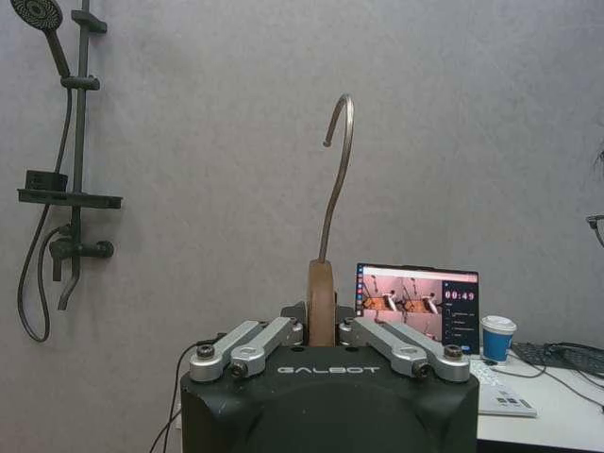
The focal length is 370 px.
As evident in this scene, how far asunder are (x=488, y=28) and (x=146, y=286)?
4.406 feet

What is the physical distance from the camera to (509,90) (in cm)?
112.4

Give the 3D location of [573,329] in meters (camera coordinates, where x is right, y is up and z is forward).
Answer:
(0.866, -0.318, 1.168)

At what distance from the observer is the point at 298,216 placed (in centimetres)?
118.5

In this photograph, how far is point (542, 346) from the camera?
1143 mm

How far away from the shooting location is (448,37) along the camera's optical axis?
112.3cm

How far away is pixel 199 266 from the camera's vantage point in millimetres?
1212

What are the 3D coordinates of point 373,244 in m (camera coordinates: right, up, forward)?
(0.235, -0.049, 1.179)

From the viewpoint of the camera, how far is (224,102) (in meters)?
1.172

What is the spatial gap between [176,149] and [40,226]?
52.3cm

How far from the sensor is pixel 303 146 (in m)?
1.169

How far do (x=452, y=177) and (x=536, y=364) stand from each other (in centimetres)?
58.2

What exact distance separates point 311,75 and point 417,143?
39.2 cm

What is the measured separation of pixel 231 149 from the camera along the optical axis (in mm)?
1181

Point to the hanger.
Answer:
[321, 300]
